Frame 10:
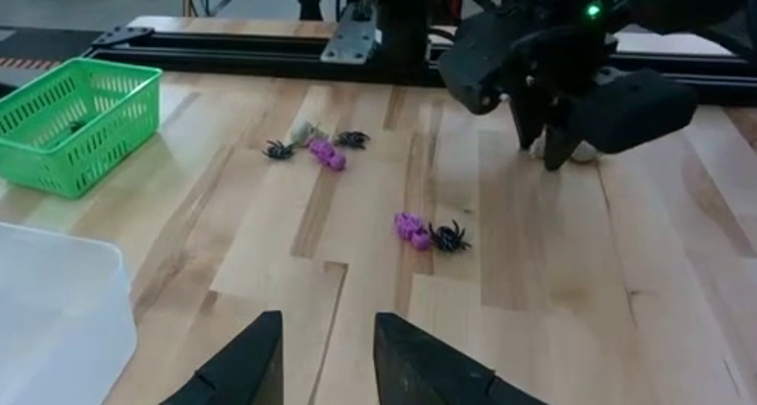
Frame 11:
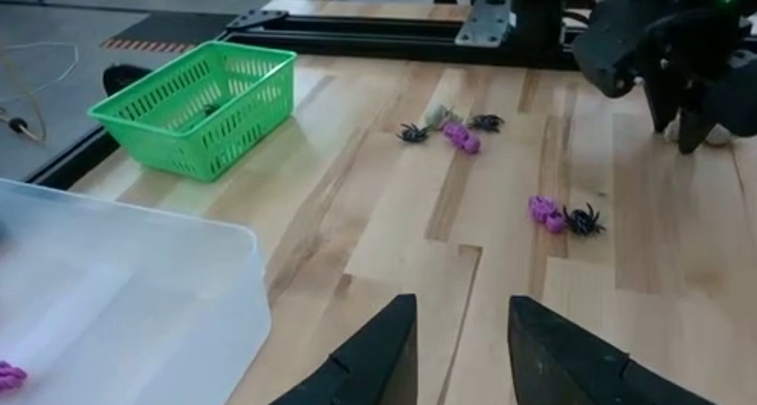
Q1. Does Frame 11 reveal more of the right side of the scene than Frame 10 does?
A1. no

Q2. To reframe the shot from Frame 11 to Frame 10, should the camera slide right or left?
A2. right

